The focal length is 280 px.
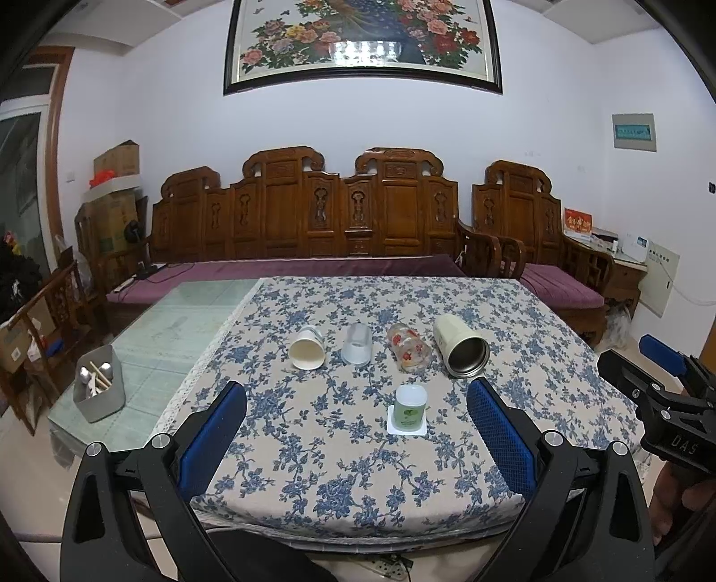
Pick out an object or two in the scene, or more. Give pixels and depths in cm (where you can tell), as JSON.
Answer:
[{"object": "floral tablecloth", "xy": [358, 470], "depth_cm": 33.0}, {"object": "grey utensil bin", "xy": [100, 385]}, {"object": "carved wooden sofa", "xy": [313, 215], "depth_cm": 155.2}, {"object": "clear plastic cup", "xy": [357, 344]}, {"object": "green label", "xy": [410, 412], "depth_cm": 37.2}, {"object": "white paper cup", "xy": [307, 348], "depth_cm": 51.8}]

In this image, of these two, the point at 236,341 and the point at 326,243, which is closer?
the point at 236,341

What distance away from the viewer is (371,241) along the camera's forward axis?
1.57 metres

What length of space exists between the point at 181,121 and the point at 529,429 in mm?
2282

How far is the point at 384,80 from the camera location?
4.151 feet

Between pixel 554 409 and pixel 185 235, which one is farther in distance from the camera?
pixel 185 235

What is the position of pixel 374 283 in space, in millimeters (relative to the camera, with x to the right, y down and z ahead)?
(57, -72, 925)

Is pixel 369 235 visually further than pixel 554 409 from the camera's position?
Yes

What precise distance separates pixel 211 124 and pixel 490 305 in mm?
1948

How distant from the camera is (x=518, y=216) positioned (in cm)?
149.1

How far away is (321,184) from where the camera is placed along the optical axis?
4.955 ft

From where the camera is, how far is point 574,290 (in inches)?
42.87

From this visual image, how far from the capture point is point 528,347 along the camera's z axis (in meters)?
0.57

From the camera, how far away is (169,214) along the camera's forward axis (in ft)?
5.10

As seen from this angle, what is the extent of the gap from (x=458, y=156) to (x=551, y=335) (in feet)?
4.27

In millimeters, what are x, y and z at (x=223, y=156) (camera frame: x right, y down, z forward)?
(-883, -978, 1470)

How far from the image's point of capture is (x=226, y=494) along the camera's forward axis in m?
0.28

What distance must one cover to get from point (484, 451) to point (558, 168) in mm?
1979
